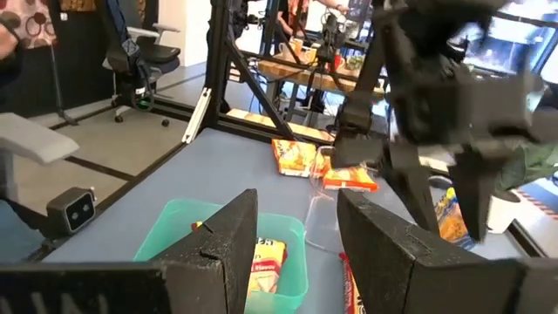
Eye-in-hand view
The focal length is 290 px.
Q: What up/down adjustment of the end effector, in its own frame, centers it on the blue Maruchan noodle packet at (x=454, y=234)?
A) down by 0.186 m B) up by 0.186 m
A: A) down by 0.186 m
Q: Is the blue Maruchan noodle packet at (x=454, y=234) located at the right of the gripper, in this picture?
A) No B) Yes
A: B) Yes
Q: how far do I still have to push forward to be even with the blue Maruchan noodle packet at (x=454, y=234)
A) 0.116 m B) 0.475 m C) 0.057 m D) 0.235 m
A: D) 0.235 m
